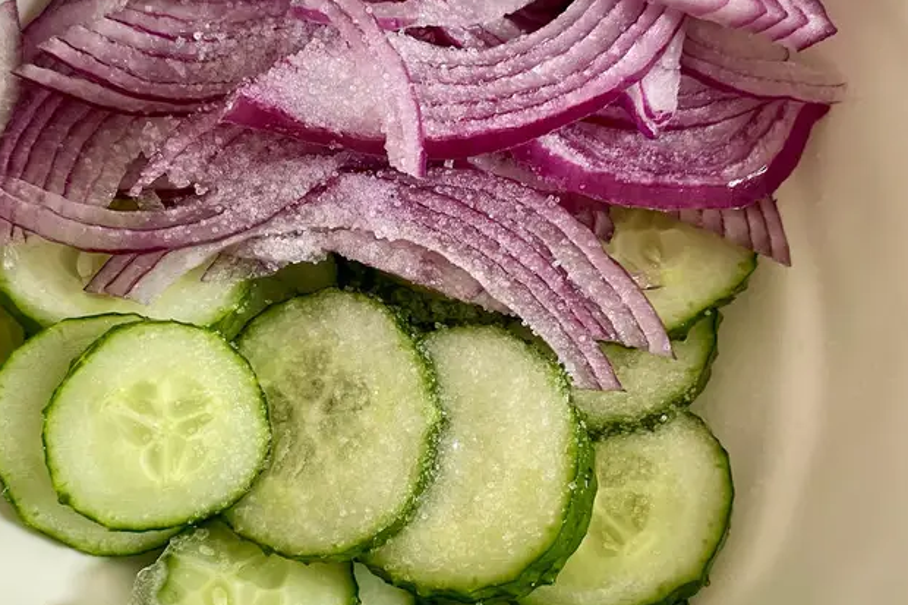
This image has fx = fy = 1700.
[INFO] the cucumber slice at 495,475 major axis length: 41 mm.
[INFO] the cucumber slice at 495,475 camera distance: 269 mm.
